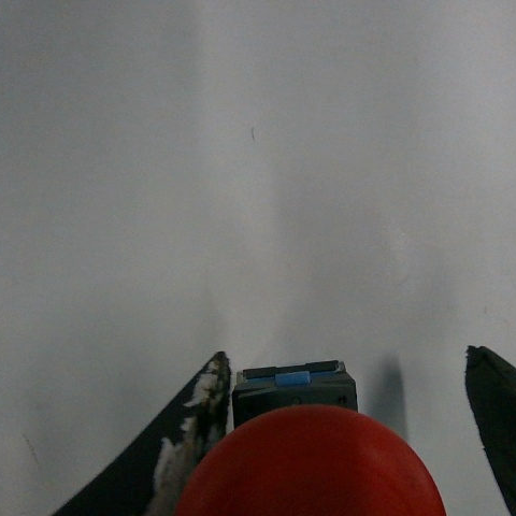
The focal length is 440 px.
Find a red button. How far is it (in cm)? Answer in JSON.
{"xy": [310, 466], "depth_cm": 6.4}
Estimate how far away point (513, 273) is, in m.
0.128
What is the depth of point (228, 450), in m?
0.065
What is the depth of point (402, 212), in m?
0.130
